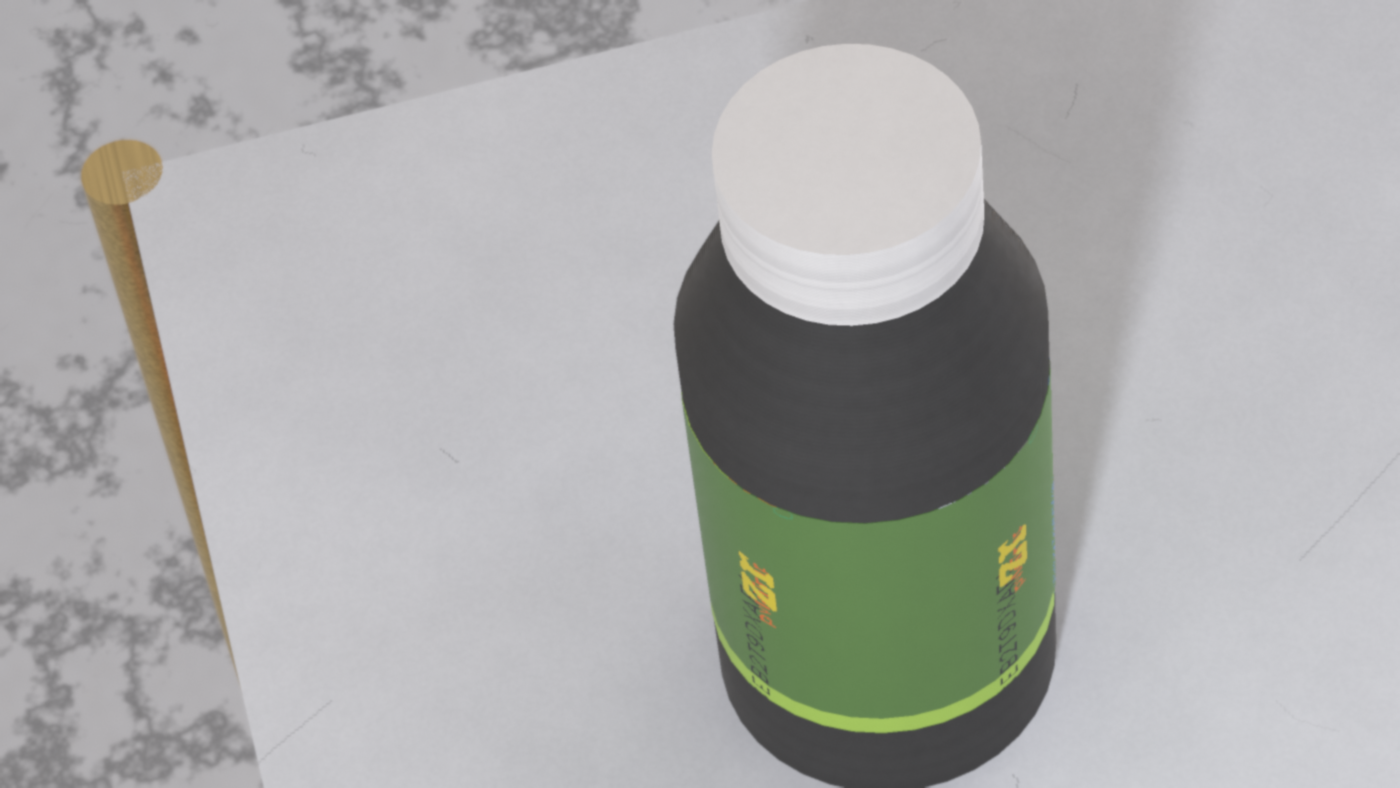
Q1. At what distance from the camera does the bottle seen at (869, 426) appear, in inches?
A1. about 19.6 inches

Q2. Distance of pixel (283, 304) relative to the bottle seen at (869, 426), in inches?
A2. about 5.5 inches

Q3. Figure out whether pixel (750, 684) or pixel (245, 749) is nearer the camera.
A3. pixel (750, 684)

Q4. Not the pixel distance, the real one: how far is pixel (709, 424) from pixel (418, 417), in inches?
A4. about 3.9 inches

